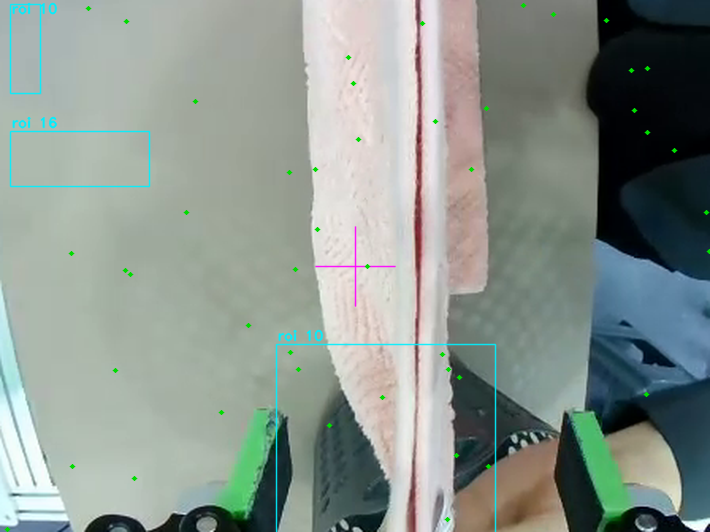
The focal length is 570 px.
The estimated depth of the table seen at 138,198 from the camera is 48.5cm.
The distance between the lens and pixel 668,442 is 27.0cm.
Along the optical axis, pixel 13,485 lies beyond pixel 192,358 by 14.8cm.
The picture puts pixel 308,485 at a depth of 57.2cm.
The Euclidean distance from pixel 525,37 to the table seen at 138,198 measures 39.0cm.
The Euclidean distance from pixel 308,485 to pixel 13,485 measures 45.6cm.
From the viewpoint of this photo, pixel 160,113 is 47.3cm away.
